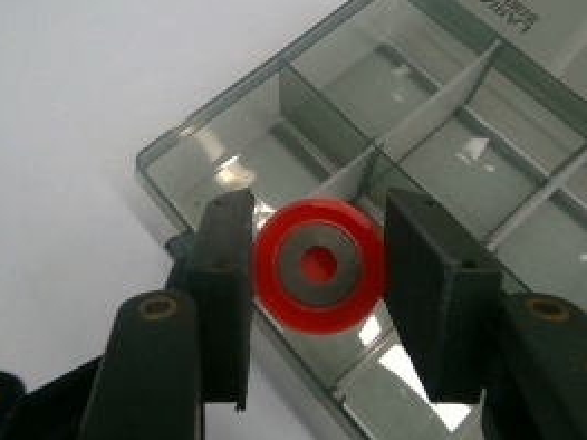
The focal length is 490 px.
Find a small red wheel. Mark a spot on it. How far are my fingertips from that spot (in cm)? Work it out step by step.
Where the fingertips would meet: pixel (312, 237), depth: about 11.2 cm
Small red wheel: pixel (318, 271), depth: about 9.2 cm
Ahead = object depth - fingertip depth = 9.2 - 11.2 = -2.0 cm
Right of the fingertips: about 0.0 cm
Down from the fingertips: about 0.5 cm
Distance = sqrt(ahead^2 + right^2 + down^2) = sqrt((-2.0)^2 + 0.0^2 + 0.5^2) = 2.1 cm
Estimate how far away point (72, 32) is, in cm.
23.1
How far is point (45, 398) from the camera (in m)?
0.063
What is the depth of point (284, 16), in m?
0.232
